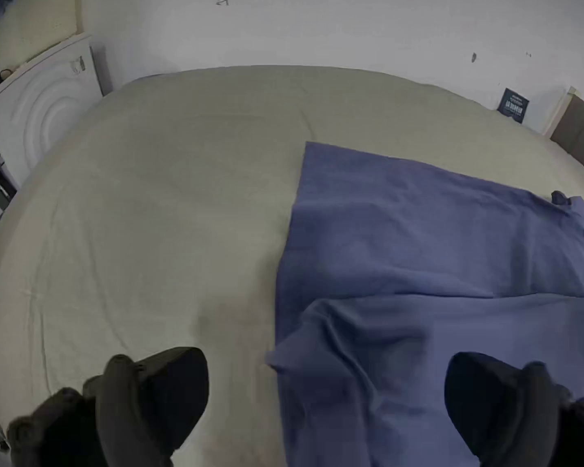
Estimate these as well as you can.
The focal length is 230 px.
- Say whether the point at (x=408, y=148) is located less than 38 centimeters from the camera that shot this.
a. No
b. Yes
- b. Yes
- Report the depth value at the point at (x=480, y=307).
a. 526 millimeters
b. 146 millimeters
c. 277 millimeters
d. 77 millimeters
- b. 146 millimeters
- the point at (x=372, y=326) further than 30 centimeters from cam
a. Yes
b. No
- b. No
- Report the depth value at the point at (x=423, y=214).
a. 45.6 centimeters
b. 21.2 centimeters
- b. 21.2 centimeters
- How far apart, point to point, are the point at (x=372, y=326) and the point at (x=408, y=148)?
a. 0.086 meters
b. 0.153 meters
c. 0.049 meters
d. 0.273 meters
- d. 0.273 meters
